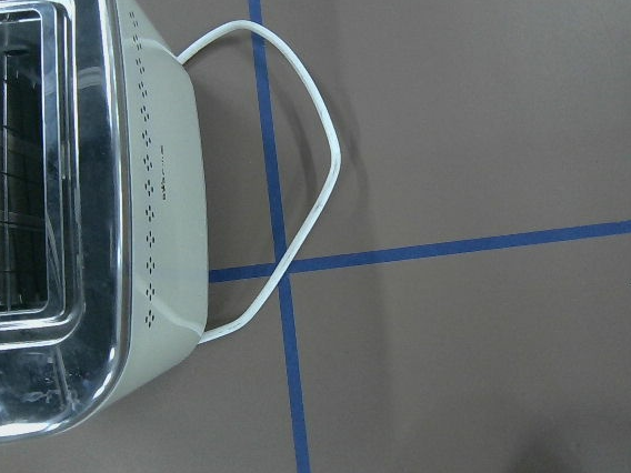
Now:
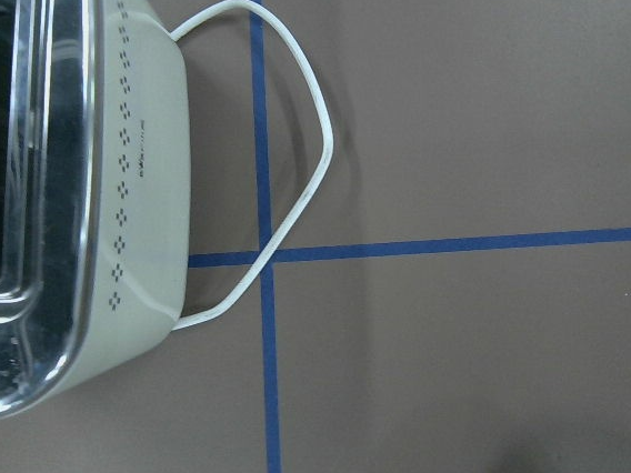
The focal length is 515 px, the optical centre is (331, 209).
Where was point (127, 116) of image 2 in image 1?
[148, 142]
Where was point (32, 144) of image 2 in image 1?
[65, 176]
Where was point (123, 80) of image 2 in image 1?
[143, 109]
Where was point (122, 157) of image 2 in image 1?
[147, 182]
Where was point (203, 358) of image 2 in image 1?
[228, 369]
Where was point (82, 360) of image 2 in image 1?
[125, 375]
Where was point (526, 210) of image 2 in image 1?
[530, 207]
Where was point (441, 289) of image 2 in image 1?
[453, 289]
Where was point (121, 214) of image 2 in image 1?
[150, 236]
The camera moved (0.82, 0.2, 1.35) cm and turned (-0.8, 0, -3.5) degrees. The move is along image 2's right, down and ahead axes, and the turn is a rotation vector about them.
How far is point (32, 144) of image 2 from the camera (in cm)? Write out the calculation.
Match in image 1: (65, 176)
Lens distortion: small
Corrected for the turn = (65, 176) rotated by (0.8, 0, 3.5) degrees = (67, 153)
Parallax in x = 67 - 32 = 35 px
Pixels from centre = 67 - 331 = -264 px
Depth = (focal length × move right - pixels from centre × move ahead) / parallax = (515 × 0.82 - (-264) × 1.35) / 35 = (422.3 - (-356.4)) / 35 = 778.7 / 35 = 22.2 cm
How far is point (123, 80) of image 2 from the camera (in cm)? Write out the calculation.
Match in image 1: (143, 109)
Lens distortion: small
Corrected for the turn = (143, 109) rotated by (0.8, 0, 3.5) degrees = (149, 90)
Parallax in x = 149 - 123 = 26 px
Pixels from centre = 149 - 331 = -182 px
Depth = (focal length × move right - pixels from centre × move ahead) / parallax = (515 × 0.82 - (-182) × 1.35) / 26 = (422.3 - (-245.7)) / 26 = 668 / 26 = 25.7 cm
